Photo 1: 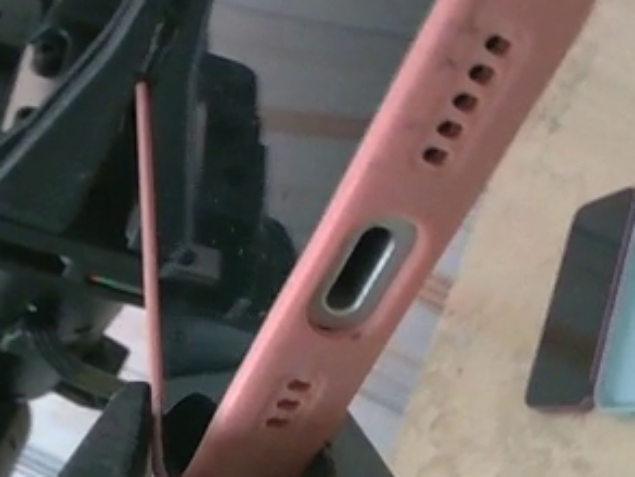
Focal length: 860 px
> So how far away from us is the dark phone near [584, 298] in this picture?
about 22.4 in
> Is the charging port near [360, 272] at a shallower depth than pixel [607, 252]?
yes
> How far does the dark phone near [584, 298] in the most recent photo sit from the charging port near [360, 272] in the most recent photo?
about 20.5 in
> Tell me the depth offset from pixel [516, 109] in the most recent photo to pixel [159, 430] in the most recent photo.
about 0.8 in
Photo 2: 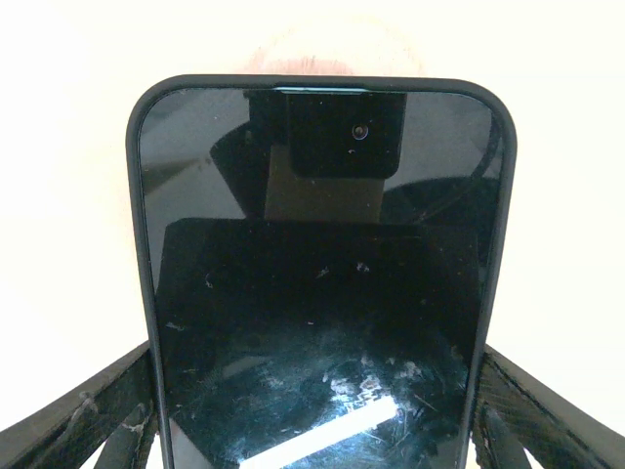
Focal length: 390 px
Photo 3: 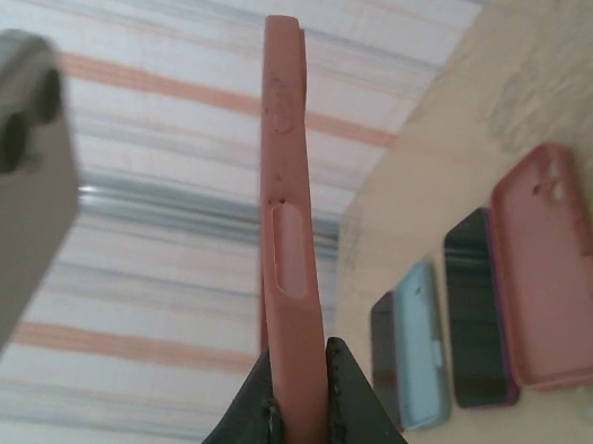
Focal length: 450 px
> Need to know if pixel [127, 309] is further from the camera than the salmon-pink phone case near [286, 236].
yes
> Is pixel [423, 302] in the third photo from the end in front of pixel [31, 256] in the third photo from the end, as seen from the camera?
no
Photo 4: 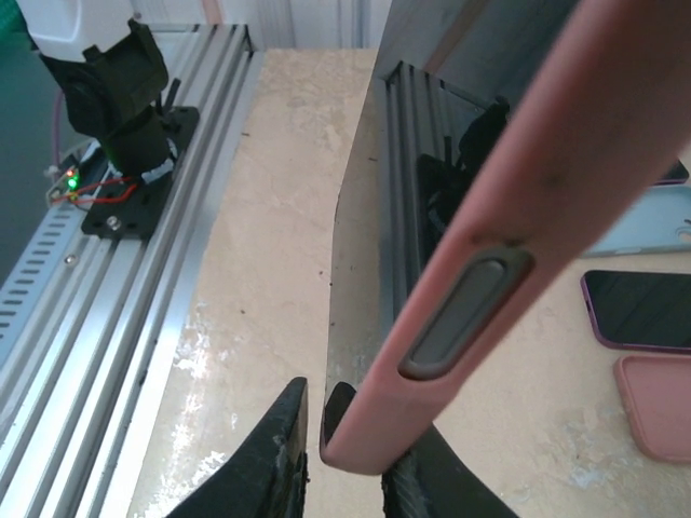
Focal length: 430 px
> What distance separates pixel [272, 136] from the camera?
about 19.4 in
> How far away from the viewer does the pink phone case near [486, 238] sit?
about 1.7 in
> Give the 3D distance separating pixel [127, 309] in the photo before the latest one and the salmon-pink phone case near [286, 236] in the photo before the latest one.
about 28.6 in
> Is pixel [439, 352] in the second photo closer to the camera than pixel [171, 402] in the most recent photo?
yes
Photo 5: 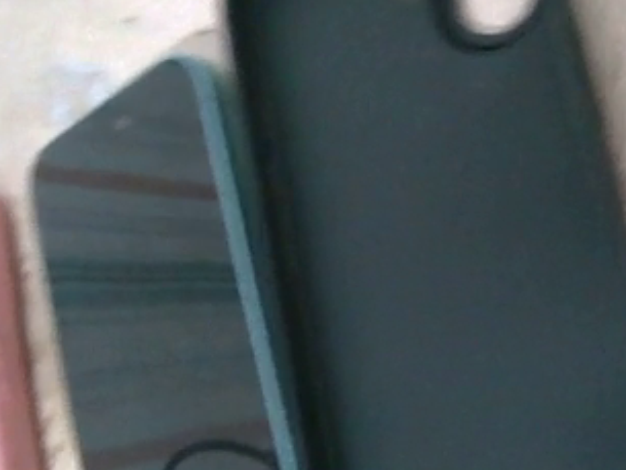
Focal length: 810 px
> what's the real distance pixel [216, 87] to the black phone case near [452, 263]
about 2.8 in
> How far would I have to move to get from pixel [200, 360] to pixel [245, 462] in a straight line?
about 1.0 in
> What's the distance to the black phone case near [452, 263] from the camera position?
about 5.7 in
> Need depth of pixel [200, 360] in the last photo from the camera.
about 7.1 in
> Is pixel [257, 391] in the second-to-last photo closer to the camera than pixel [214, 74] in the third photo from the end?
yes
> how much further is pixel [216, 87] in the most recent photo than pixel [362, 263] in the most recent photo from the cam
about 1.0 in
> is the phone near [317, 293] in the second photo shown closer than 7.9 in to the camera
yes
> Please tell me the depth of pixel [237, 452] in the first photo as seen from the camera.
about 3.3 in
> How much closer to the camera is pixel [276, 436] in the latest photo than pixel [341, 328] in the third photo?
21.1 in
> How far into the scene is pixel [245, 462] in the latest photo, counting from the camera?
about 6.6 in
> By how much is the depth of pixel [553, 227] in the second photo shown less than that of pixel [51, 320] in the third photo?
23.9 in
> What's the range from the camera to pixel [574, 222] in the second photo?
about 4.0 in
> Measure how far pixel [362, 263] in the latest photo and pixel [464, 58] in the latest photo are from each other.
about 1.7 in
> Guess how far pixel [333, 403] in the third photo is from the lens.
about 2.7 in
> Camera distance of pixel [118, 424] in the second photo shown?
about 3.0 in
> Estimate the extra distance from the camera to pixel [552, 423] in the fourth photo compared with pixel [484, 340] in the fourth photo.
about 9.8 in
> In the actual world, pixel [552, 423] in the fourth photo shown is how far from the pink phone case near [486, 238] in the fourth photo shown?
about 12.4 in
